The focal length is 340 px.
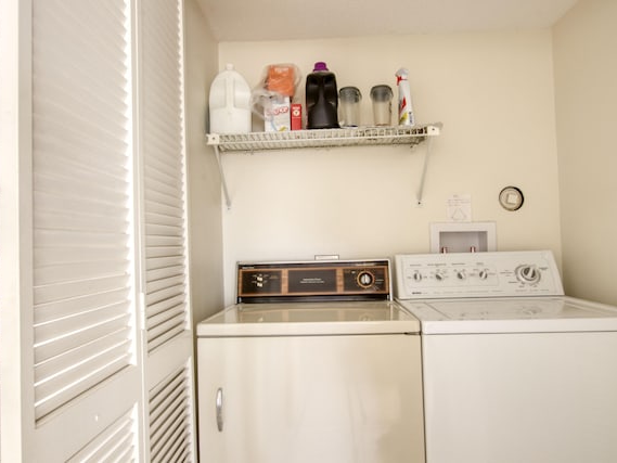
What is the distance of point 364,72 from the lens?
6.38 feet

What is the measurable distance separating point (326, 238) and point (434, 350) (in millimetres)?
908

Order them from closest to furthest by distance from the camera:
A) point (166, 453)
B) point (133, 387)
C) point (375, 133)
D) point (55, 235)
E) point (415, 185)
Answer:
point (55, 235)
point (133, 387)
point (166, 453)
point (375, 133)
point (415, 185)

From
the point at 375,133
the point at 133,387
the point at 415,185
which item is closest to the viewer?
the point at 133,387

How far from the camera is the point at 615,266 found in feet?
5.03

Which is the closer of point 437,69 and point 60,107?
point 60,107

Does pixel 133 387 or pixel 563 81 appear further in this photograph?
pixel 563 81

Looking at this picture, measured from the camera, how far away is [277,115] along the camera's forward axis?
1.68 meters

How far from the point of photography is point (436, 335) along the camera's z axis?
119cm

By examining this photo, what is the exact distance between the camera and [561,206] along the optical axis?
1.90 m

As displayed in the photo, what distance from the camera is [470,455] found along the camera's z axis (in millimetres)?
1156

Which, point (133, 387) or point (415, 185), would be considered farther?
point (415, 185)

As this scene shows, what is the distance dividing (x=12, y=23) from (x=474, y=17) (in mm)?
2016

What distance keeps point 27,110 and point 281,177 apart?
1434 millimetres

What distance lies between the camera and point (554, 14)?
1800mm

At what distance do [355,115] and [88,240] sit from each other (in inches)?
57.5

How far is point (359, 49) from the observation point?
195 cm

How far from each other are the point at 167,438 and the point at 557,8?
8.42 ft

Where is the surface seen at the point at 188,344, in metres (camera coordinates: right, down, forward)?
(-0.45, 0.42, 1.27)

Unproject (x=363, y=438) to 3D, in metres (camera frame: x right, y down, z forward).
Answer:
(0.20, 0.74, 1.22)

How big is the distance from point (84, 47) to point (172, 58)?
0.55m

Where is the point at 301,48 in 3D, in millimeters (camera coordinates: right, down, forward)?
(-38, -1052, 1954)

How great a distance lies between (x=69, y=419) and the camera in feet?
2.11
